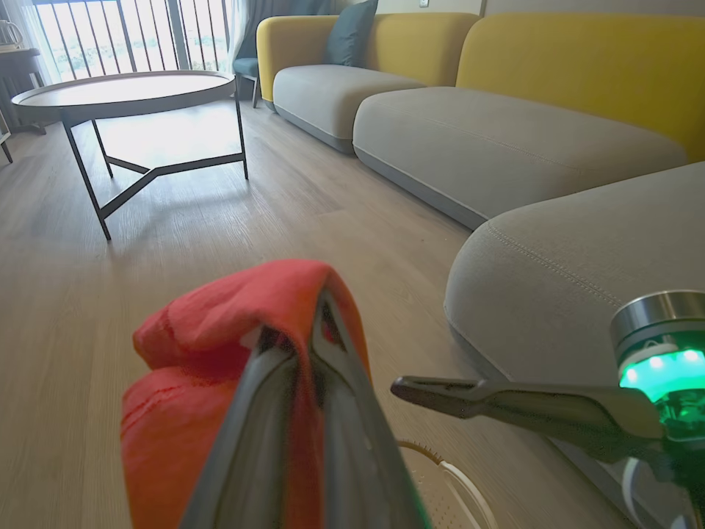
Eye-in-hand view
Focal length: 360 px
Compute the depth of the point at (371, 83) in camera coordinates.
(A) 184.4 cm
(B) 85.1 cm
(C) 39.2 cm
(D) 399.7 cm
A
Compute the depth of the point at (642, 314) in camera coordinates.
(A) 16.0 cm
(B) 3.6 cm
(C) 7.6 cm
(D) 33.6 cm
A
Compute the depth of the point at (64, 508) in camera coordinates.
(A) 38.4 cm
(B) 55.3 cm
B
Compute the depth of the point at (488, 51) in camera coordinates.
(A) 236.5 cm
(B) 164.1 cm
B
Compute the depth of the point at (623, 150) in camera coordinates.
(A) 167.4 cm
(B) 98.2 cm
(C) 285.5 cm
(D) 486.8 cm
B
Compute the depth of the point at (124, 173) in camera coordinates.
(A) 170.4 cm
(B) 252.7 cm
A
